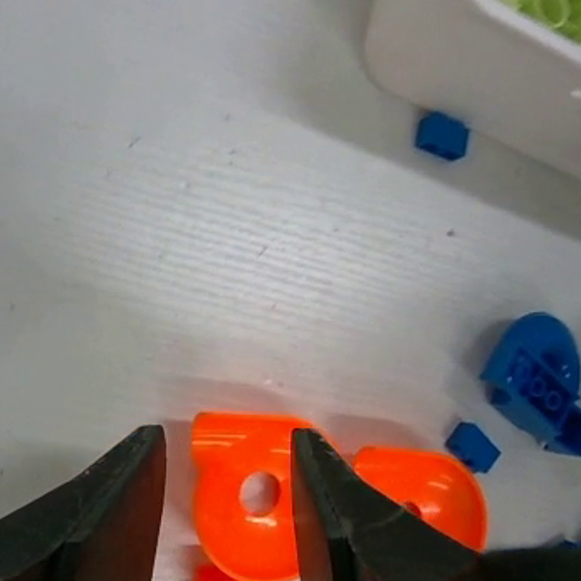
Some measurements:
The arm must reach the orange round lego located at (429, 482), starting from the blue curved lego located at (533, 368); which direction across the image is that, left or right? Left
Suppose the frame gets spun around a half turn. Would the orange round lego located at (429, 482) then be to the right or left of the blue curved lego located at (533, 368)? Right
